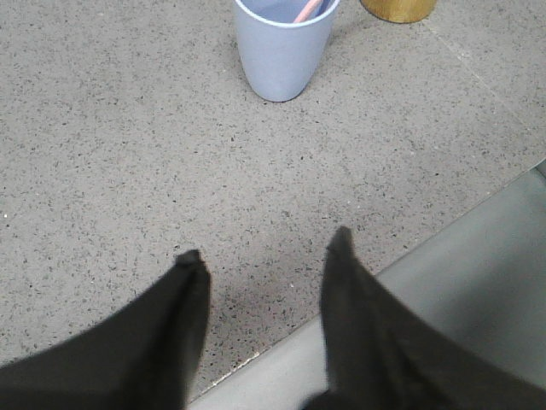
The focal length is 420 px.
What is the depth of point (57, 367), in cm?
6.6
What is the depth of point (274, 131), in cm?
36.7
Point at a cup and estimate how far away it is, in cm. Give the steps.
Location: (281, 50)
Edge pixels: (239, 50), (322, 50)
Apparent span = 322 - 239 = 83 px
True span ≈ 6.5 cm
Distance from the camera = focal length × true span / apparent span = 420 × 6.5 / 83 = 32.9 cm
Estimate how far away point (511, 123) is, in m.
0.383
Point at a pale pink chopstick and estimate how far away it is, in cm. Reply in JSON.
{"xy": [302, 16], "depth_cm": 30.5}
